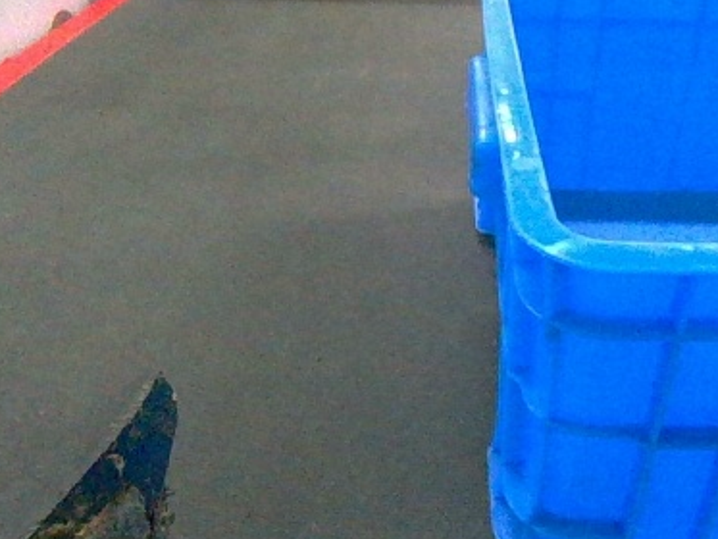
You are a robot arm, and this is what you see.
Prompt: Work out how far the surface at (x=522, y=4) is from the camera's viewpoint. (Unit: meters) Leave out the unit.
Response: 0.488

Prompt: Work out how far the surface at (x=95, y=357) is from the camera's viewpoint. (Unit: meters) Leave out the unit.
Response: 0.455

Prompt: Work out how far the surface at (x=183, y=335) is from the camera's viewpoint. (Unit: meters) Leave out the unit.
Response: 0.465

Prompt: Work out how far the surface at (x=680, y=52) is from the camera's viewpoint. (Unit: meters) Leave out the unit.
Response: 0.497

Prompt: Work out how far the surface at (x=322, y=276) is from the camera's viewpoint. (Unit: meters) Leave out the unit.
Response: 0.510

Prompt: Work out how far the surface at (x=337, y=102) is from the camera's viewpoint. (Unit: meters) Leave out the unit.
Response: 0.759

